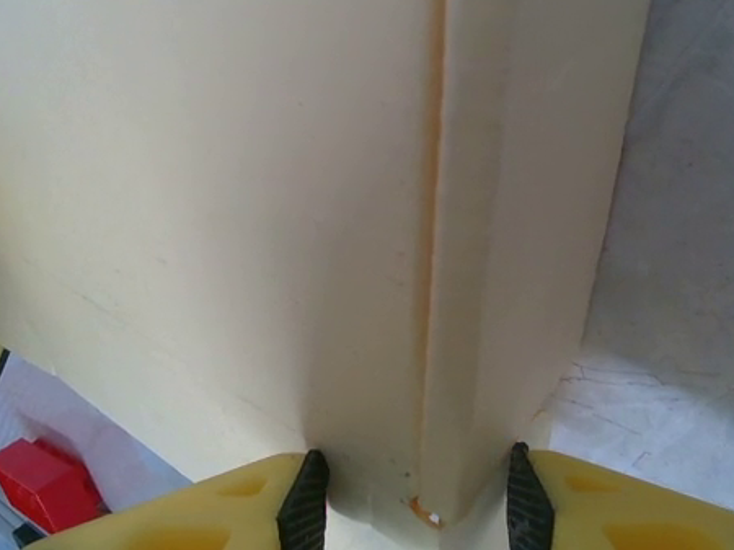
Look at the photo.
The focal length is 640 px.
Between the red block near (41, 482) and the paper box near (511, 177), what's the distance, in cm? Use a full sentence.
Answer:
Going straight from the red block near (41, 482) to the paper box near (511, 177) covers 32.1 cm.
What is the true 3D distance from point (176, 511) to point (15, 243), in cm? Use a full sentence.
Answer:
In the real scene, point (176, 511) and point (15, 243) are separated by 8.7 cm, point to point.
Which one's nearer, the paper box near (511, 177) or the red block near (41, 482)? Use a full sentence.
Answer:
In this photo, of the paper box near (511, 177) and the red block near (41, 482), the one closer to the camera is the paper box.
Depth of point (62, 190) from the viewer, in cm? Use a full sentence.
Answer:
From the look of it, point (62, 190) is 11.1 cm from the camera.
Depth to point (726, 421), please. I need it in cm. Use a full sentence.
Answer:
From where the picture was taken, point (726, 421) is about 9.4 cm away.
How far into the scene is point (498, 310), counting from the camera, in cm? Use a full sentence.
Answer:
Point (498, 310) lies at roughly 7.2 cm from the camera.
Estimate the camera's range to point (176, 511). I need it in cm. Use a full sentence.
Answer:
Point (176, 511) appears at a camera distance of 7.3 cm.
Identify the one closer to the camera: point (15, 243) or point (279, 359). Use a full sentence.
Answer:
Of point (15, 243) and point (279, 359), the camera is closer to point (279, 359).
